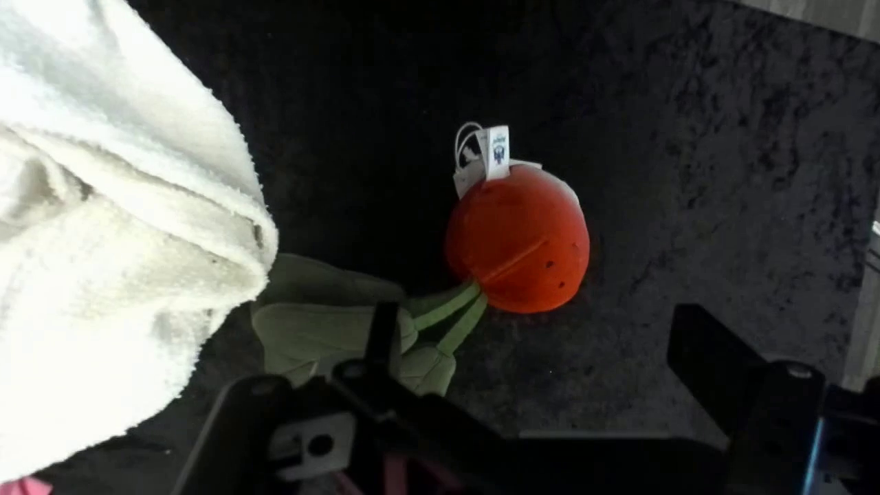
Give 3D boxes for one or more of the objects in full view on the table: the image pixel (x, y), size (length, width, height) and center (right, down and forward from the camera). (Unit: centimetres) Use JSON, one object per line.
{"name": "red plush radish toy", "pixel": [516, 229], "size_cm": [9.5, 6.2, 7.2], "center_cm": [3.6, -1.8, 27.3]}

